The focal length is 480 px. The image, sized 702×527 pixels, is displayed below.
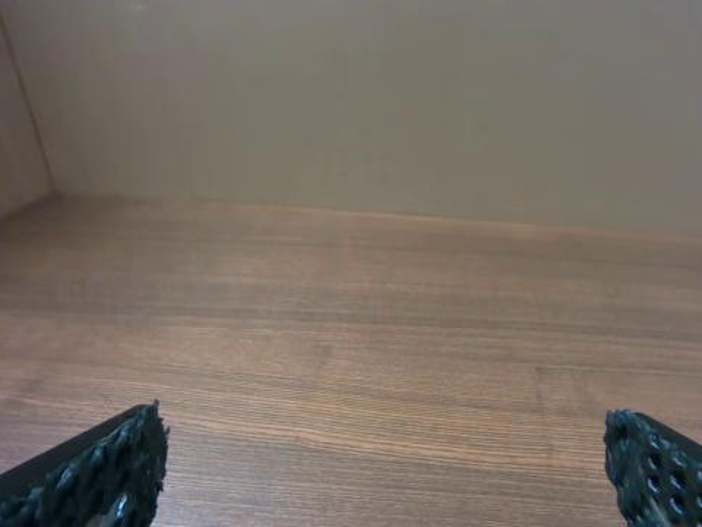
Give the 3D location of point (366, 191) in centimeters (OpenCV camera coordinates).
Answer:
(2.2, -9.6, 63.2)

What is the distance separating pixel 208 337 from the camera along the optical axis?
414mm

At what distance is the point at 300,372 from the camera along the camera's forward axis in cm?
37.1

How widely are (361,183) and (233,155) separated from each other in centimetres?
17.5

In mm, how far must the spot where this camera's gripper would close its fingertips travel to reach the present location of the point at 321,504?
207

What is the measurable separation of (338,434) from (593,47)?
0.48 meters

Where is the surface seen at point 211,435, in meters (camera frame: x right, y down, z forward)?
(-0.091, 0.113, 0.319)

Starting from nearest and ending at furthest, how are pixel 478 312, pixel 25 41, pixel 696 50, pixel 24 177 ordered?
pixel 478 312 → pixel 696 50 → pixel 25 41 → pixel 24 177

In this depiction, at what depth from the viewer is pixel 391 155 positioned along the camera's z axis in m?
0.60

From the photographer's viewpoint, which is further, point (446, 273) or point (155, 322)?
point (446, 273)

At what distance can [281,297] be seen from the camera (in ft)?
1.52

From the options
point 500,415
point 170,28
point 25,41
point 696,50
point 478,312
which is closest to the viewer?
point 500,415

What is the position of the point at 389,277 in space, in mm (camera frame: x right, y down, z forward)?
(41, 14, 493)

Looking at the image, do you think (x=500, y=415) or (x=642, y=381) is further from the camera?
(x=642, y=381)

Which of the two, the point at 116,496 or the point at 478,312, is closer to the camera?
the point at 116,496

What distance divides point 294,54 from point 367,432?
1.453 ft

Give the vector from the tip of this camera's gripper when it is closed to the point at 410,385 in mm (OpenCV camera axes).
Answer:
(37, 58, 258)

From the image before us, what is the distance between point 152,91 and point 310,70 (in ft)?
0.69

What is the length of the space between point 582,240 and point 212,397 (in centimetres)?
45.6

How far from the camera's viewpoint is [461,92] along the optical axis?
21.52 inches

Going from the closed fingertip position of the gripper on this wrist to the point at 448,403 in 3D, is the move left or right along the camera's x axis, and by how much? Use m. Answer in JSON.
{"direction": "right", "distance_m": 0.062}

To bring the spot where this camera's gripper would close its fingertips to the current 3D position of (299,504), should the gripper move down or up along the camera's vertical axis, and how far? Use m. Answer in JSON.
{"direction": "down", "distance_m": 0.103}

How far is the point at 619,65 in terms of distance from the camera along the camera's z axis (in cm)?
49.7

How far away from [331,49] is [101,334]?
0.39 metres

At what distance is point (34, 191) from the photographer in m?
0.70

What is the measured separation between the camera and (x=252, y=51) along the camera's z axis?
1.884 ft

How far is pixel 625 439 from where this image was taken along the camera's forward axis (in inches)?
3.48
